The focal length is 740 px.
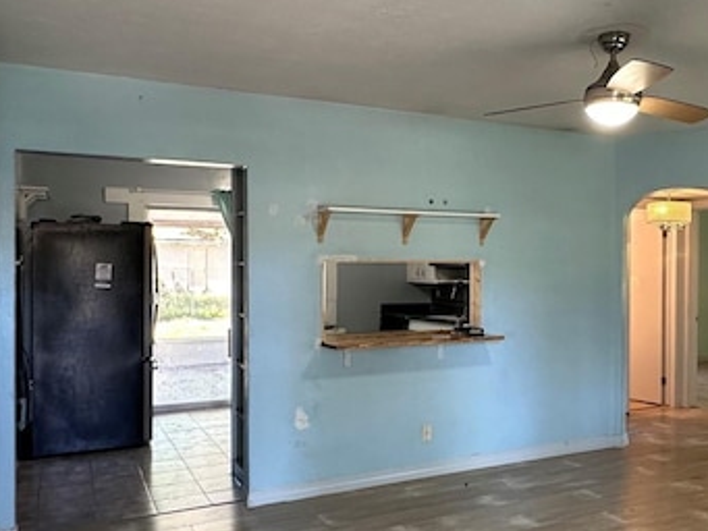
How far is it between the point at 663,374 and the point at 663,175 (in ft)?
9.52

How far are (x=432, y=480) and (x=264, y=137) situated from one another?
2557mm

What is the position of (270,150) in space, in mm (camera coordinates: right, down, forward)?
(-502, -721, 4756)

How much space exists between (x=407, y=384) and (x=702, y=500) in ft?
6.77

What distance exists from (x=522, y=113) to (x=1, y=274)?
3.29 m

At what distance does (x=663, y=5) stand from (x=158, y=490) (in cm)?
429

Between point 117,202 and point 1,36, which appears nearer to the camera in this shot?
point 1,36

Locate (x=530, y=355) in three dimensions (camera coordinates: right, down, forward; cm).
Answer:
(136, 70, 559)

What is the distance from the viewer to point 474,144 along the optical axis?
537cm

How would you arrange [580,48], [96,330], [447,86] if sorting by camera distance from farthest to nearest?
[96,330]
[447,86]
[580,48]

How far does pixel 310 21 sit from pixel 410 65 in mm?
794

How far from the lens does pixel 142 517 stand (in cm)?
464

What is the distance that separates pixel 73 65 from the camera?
417cm

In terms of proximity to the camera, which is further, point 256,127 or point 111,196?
point 111,196

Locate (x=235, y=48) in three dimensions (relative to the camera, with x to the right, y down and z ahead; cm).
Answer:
(-56, -105, 372)

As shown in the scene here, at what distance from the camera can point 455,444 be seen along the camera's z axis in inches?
209

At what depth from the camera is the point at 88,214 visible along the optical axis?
7.23 metres

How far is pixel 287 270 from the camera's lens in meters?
4.81

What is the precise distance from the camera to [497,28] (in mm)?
3216

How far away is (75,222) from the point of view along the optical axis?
6.55 m

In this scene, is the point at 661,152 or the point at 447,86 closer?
the point at 447,86

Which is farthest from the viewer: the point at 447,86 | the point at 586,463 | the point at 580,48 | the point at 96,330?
the point at 96,330

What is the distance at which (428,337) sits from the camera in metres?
5.08
